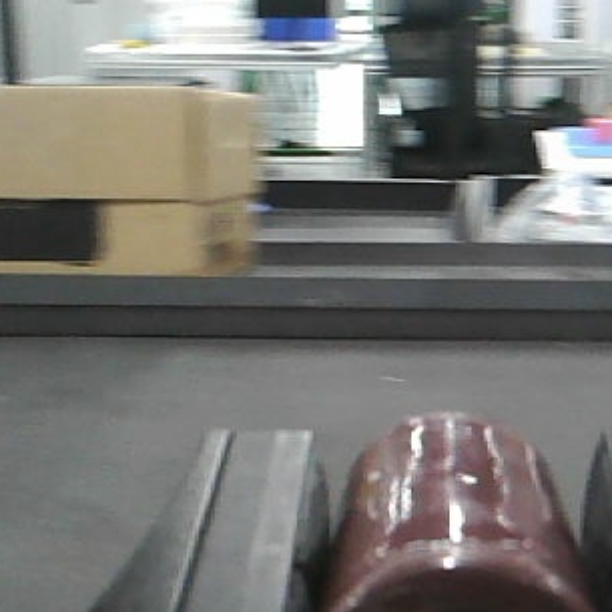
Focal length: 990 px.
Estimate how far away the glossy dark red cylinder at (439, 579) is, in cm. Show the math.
Real size ~ 2.3 cm
Opposite edges: (328, 579), (584, 579)
Size in pixels = 584 - 328 = 256 px
Distance = focal length * real size / size in pixels = 990 * 2.3 / 256 = 8.9 cm
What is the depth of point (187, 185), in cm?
109.8
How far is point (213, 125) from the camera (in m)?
1.108
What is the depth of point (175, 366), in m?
1.056
